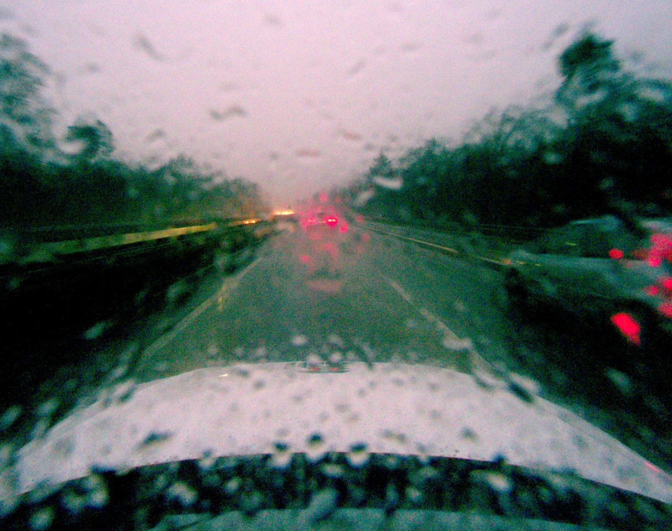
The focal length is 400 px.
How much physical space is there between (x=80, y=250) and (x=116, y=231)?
0.74m

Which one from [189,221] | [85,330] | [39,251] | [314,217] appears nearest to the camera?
[85,330]

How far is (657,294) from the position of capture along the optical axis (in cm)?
407

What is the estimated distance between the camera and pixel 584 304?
5060 millimetres

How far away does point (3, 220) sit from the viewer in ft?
125

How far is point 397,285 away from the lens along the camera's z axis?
832cm

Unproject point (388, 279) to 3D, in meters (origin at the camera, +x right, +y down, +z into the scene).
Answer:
(1.11, 0.28, 9.04)

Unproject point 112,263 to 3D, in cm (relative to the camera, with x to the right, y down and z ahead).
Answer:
(-404, -4, 693)

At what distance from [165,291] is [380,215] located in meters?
52.3

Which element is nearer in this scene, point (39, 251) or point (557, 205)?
point (39, 251)

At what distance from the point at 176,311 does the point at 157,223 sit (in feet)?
13.1

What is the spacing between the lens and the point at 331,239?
897 inches

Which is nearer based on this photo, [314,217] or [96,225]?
[96,225]

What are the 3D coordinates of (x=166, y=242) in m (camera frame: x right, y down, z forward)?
(-4.21, -0.55, 9.53)

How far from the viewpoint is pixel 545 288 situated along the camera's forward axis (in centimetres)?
557

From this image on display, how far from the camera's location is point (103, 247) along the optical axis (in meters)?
8.05

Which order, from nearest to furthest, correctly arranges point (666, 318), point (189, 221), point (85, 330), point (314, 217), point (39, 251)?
point (666, 318) → point (85, 330) → point (39, 251) → point (189, 221) → point (314, 217)

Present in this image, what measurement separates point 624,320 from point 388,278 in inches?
198

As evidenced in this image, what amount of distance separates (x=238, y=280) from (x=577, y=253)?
6841mm

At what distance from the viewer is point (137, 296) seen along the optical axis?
6601 mm

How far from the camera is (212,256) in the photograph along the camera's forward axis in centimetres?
1224

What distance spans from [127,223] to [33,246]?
299 cm
